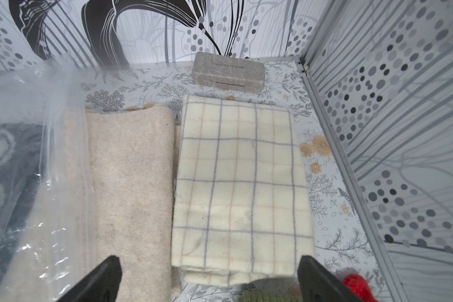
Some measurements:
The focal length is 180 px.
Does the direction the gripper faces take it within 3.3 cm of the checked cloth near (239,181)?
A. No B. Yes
A
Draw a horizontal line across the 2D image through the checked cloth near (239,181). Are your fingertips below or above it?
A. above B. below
B
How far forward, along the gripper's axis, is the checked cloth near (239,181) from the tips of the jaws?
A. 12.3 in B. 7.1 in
B
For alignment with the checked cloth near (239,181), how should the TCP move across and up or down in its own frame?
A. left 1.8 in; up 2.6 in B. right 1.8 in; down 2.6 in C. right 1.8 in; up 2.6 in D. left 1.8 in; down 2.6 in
B
